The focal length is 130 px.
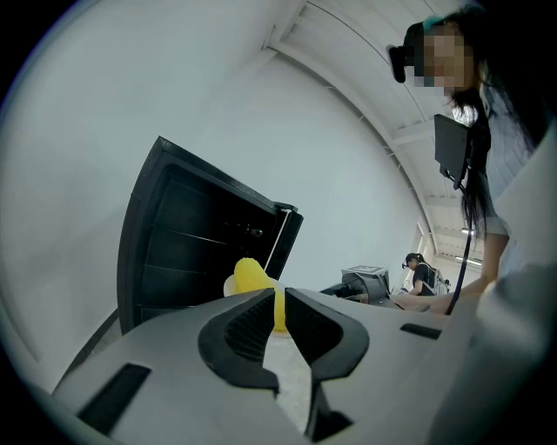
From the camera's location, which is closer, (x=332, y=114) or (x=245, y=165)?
(x=245, y=165)

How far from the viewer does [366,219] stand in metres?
1.458

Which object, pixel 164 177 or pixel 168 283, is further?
pixel 168 283

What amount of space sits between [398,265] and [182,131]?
3.608 meters

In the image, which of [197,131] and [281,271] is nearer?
[281,271]

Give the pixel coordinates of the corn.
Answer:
[253, 277]

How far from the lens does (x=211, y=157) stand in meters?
0.830

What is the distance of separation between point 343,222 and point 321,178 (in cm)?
51.6

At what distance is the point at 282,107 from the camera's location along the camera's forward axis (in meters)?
0.969

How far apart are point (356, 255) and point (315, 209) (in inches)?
33.64

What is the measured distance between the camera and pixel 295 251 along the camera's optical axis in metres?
1.144

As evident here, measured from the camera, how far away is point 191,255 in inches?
19.25

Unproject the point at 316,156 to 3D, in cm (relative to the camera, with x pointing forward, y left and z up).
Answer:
(112.9, -34.3, 61.6)

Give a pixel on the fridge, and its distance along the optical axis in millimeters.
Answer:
(201, 253), 518 millimeters

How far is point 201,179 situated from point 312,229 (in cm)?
106.9

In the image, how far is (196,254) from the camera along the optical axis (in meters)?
0.503

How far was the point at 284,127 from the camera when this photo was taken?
99.5 centimetres

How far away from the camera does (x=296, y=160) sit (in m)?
1.063

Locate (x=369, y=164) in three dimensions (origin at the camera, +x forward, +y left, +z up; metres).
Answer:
(1.411, -1.147, 0.743)
